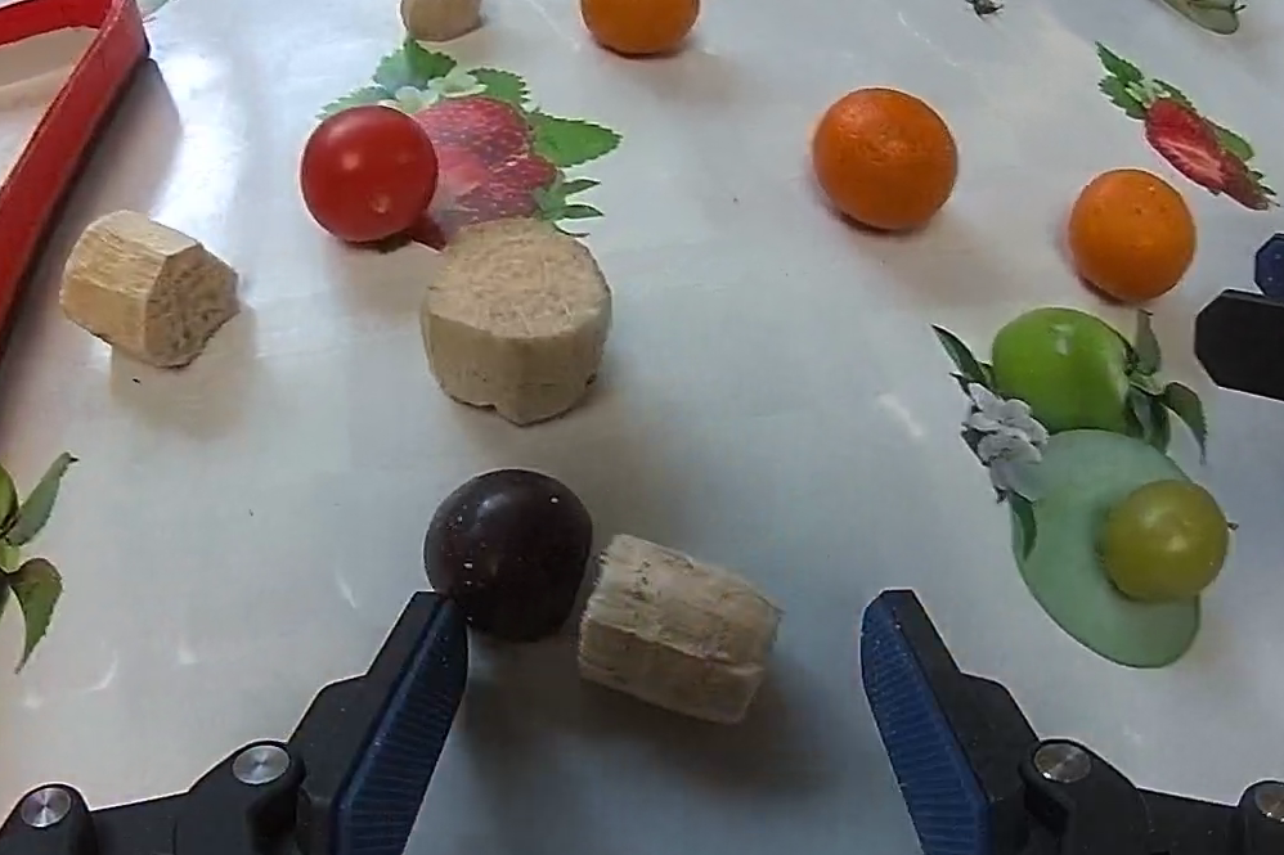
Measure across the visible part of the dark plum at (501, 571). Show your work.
Physical size ≈ 2.8 cm
Edges: (485, 636), (528, 469)
Size in the image = √((528 − 485)² + (636 − 469)²) = 172 px
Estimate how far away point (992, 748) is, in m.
0.077
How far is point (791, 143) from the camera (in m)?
0.205
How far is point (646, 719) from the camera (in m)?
0.124
